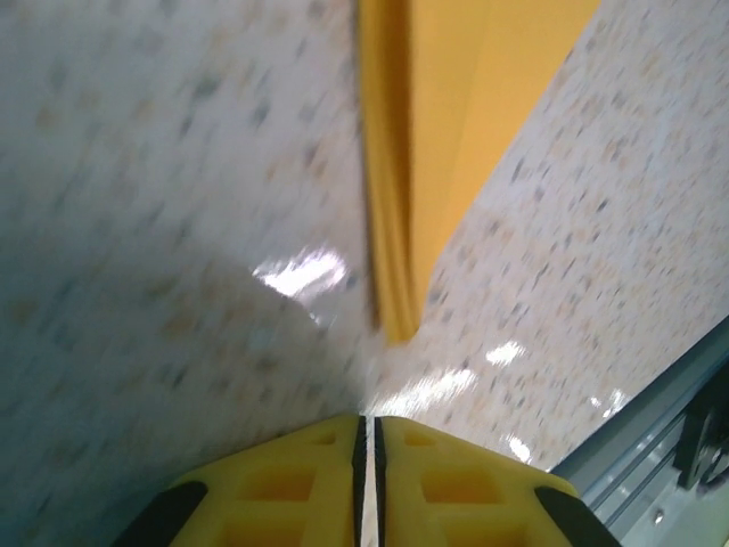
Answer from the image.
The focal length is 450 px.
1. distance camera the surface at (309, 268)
Around 0.075 meters.
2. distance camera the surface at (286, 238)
Around 0.071 meters.
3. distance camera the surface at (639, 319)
Around 0.173 meters.
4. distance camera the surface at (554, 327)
Around 0.132 meters.
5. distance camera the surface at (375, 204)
Around 0.079 meters.
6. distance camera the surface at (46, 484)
Around 0.060 meters.
